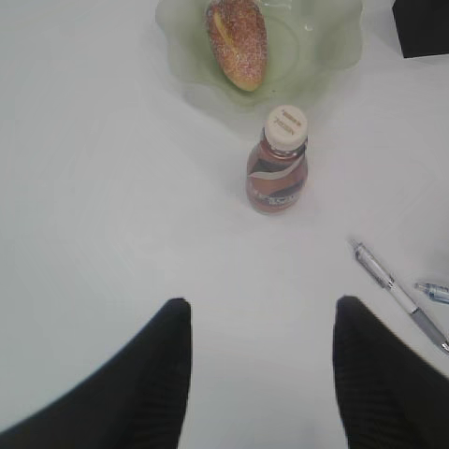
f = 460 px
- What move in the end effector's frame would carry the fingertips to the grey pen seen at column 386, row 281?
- Shift 13 cm right, 16 cm down and 31 cm forward.
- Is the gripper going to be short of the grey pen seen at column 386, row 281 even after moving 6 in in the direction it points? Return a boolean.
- true
